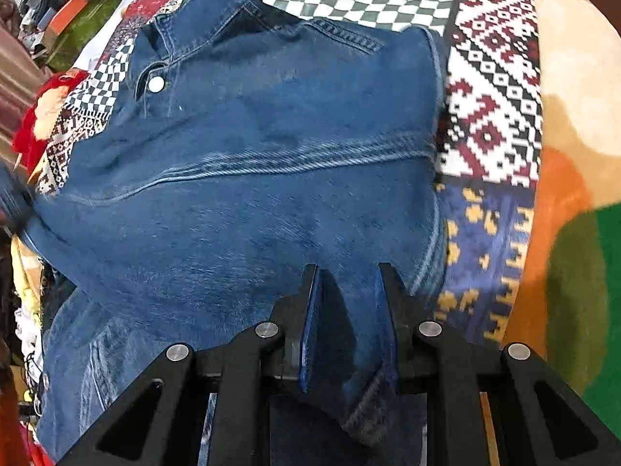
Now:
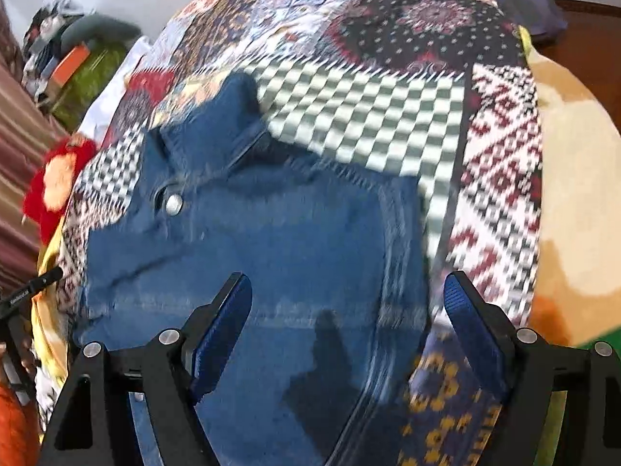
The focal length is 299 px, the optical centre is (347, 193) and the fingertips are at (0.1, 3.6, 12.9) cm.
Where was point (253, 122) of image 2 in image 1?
out of view
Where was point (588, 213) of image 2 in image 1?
[593, 83]
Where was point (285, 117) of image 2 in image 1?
out of view
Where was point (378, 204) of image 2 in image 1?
[365, 52]
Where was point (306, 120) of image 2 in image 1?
out of view
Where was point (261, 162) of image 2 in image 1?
[246, 31]
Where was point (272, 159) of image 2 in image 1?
[259, 27]
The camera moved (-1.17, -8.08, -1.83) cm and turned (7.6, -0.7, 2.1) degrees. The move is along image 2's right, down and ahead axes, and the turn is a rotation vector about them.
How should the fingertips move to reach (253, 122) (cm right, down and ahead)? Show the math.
Match in image 1: out of view, so can't triangulate
Depth ≈ 24.6 cm
Right of the camera ≈ -8.2 cm
Down from the camera ≈ -6.2 cm
Offset = (right, down, depth) - fingertips = (-8.2, -6.2, 24.6) - (0.1, 3.6, 12.9) = (-8.3, -9.8, 11.7) cm
Would closing now pinch that exact spot? no
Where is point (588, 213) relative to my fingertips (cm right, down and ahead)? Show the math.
Match in image 1: (593, 83)
Lens distortion: too large to triangulate
Depth ≈ 17.0 cm
Right of the camera ≈ 18.2 cm
Down from the camera ≈ 1.5 cm
Offset = (right, down, depth) - fingertips = (18.2, 1.5, 17.0) - (0.1, 3.6, 12.9) = (18.1, -2.1, 4.1) cm
Would closing now pinch that exact spot? no
